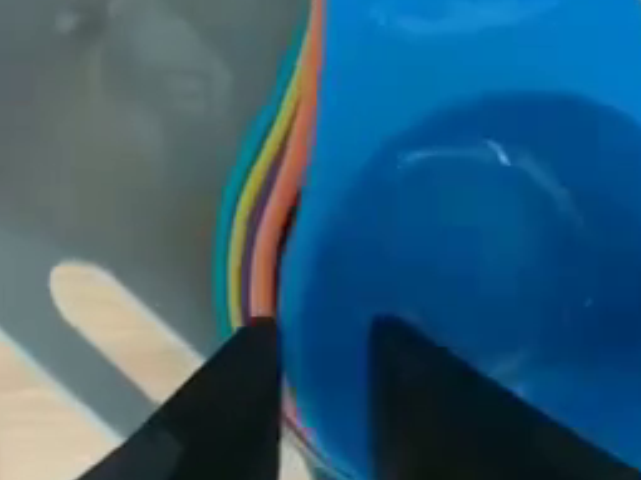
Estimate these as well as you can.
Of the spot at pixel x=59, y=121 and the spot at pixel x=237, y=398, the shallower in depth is the spot at pixel x=237, y=398.
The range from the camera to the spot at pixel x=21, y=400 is 22.8 cm.
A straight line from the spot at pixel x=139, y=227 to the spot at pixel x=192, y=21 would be 5.4 cm long.
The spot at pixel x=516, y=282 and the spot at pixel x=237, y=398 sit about 7.3 cm from each other.
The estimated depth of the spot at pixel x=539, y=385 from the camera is 14.0 cm.
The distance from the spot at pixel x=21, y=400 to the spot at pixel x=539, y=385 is 15.2 cm.
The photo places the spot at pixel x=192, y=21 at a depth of 19.0 cm.
